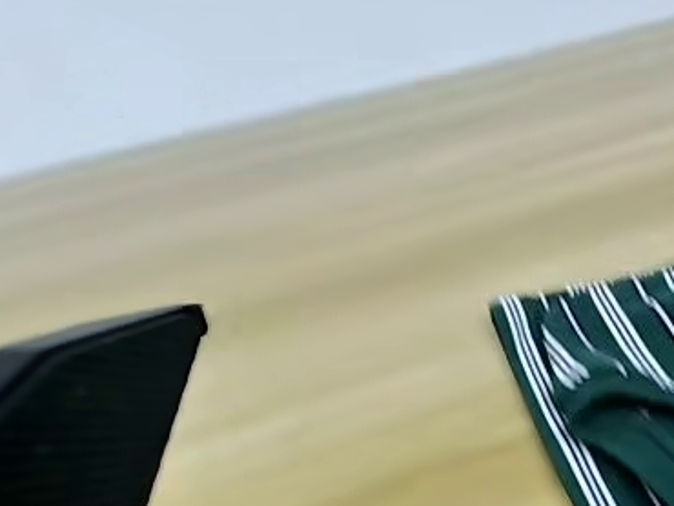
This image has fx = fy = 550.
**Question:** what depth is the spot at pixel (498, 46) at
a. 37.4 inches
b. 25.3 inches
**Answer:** b. 25.3 inches

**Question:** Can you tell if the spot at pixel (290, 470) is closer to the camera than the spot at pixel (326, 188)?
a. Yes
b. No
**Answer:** a. Yes

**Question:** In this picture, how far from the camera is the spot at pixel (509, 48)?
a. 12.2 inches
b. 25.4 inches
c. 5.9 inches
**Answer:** b. 25.4 inches

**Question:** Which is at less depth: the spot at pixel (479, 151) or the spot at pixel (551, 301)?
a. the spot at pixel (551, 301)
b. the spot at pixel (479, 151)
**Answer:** a. the spot at pixel (551, 301)

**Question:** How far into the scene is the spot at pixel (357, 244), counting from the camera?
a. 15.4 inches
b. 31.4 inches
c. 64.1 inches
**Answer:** a. 15.4 inches

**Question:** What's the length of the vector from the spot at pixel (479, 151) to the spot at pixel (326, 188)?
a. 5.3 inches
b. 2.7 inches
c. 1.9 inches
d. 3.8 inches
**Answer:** a. 5.3 inches

